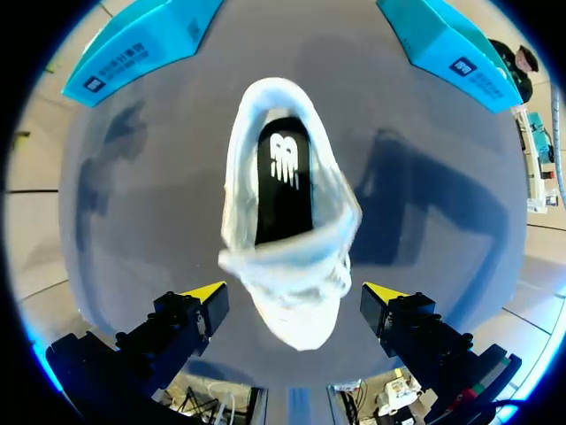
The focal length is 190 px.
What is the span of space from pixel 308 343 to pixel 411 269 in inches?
7.50

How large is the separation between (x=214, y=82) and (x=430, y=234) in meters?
0.412

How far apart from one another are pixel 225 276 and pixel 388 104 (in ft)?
1.149

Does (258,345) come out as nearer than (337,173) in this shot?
No

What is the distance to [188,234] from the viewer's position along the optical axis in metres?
0.226

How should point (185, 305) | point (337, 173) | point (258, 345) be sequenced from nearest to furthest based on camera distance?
point (185, 305)
point (337, 173)
point (258, 345)

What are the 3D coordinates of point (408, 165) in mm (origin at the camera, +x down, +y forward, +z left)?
(-78, 231, -166)

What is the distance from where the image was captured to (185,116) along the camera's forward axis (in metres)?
0.211

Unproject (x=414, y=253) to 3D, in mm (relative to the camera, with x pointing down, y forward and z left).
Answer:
(55, 241, -183)

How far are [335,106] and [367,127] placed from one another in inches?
2.09

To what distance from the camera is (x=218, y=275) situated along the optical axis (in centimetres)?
23.2

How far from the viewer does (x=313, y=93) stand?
0.714ft

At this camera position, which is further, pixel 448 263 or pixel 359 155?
pixel 448 263

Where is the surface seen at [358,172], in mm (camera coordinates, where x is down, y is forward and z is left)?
(-60, 229, -83)

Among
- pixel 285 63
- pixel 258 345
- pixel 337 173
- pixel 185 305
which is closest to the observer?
pixel 185 305

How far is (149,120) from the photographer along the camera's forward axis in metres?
0.207

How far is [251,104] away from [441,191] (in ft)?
0.991

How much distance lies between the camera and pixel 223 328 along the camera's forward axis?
0.239 meters

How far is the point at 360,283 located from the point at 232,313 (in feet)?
0.626

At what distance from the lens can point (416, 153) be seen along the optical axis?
230mm

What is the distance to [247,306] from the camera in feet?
0.777

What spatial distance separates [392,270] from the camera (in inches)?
9.50

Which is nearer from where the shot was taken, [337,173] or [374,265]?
[337,173]
